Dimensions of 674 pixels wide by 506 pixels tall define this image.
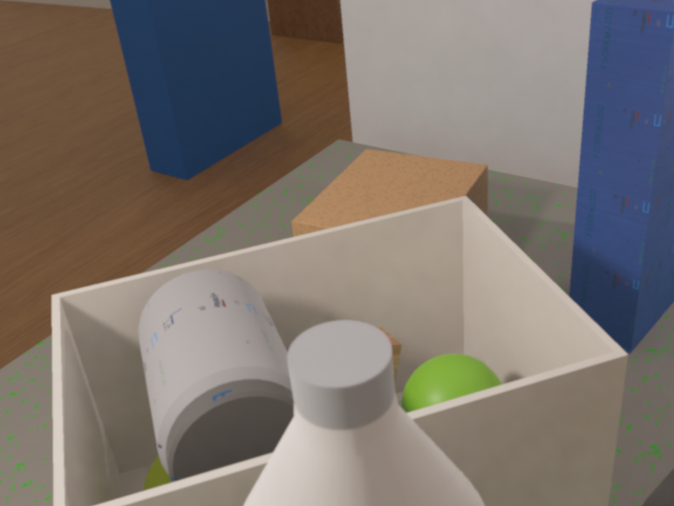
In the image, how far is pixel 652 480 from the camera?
56.4cm

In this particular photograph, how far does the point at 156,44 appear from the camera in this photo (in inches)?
91.33

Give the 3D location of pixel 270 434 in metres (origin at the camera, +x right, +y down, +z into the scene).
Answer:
(-0.035, 0.095, 0.417)

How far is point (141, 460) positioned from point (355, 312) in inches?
7.89

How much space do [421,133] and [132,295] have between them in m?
0.634

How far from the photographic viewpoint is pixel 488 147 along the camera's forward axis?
1.037 metres

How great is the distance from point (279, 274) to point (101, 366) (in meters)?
0.141

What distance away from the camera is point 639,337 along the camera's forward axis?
68.4 cm

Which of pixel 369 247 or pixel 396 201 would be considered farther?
pixel 396 201

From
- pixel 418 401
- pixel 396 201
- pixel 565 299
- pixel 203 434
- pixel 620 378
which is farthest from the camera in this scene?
pixel 396 201

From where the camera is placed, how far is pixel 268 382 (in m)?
0.416

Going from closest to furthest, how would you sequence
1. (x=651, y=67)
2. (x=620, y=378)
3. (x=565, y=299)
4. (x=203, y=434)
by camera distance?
(x=203, y=434), (x=620, y=378), (x=565, y=299), (x=651, y=67)

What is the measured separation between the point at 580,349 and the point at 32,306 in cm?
180.7

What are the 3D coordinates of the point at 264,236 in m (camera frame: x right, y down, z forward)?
(-0.082, -0.018, 0.904)

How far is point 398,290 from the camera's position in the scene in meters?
0.608

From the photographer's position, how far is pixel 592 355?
1.485 feet

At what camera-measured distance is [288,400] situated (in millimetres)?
412

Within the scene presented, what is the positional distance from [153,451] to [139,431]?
0.024m

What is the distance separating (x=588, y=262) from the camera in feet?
2.182

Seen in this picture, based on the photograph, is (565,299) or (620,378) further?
(565,299)

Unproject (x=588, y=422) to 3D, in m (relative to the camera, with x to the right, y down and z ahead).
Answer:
(0.141, 0.095, 0.444)

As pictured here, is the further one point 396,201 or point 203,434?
point 396,201

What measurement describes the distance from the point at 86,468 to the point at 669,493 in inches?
12.39
